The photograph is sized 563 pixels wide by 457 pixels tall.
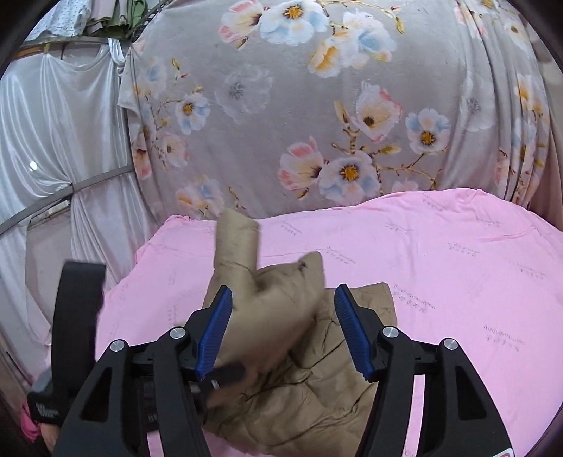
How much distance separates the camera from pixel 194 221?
0.98m

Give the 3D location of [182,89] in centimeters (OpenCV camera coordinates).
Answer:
(-38.9, -56.8, 64.3)

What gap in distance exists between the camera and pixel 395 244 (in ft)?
1.74

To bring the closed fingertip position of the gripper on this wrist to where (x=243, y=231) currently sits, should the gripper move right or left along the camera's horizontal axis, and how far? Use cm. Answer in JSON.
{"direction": "left", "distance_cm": 4.8}

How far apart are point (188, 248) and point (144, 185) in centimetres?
40.9

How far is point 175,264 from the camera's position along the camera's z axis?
0.73 m

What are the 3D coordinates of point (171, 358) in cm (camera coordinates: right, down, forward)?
(-3.7, 4.1, 5.8)

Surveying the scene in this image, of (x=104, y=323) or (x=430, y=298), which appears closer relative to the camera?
(x=430, y=298)

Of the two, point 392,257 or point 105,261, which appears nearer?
point 392,257

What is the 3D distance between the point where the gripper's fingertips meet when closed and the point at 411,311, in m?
0.32

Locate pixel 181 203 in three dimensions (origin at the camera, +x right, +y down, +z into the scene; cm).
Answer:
(-50.5, -15.8, 99.4)

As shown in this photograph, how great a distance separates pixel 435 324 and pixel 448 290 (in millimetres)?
94

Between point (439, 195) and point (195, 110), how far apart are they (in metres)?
0.95

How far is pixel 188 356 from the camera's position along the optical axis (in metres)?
0.06

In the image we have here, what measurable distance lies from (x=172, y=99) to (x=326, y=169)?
0.68 m

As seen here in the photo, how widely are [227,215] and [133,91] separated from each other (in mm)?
933

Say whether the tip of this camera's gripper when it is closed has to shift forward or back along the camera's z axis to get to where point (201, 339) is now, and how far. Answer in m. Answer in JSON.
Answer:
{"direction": "back", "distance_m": 0.057}

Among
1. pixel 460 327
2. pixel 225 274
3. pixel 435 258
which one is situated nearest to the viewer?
pixel 225 274

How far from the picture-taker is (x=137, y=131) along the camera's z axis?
2.377ft

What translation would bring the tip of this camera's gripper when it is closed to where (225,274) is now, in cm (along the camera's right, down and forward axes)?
(-5.9, 0.3, 8.5)

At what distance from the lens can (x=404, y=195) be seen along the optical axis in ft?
2.26

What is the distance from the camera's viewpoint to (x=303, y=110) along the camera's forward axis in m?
0.62

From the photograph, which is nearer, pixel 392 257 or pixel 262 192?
pixel 392 257

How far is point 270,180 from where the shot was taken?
81.1cm

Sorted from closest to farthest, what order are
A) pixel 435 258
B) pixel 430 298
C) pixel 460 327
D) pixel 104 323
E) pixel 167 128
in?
pixel 460 327, pixel 430 298, pixel 435 258, pixel 104 323, pixel 167 128

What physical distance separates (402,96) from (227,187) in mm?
743

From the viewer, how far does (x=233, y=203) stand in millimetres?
916
